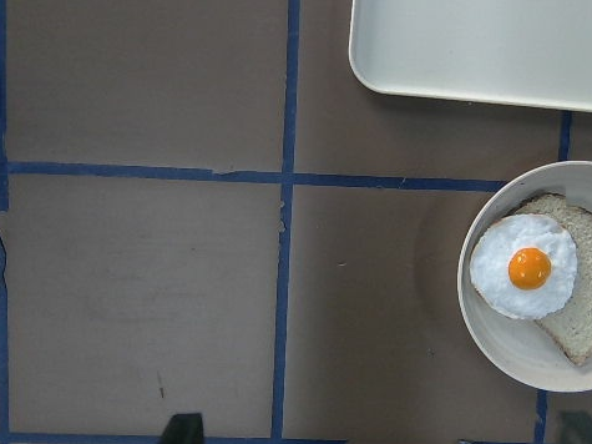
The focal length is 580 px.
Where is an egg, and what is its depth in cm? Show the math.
Location: (524, 262)
Edges: (470, 266), (576, 266)
Size in the image = 576 - 470 = 106 px
Real size ~ 9.1 cm
Distance from the camera = focal length * real size / size in the image = 580 * 9.1 / 106 = 49.8 cm
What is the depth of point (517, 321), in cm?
51.4
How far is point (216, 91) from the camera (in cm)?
49.0
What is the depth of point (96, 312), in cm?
50.5
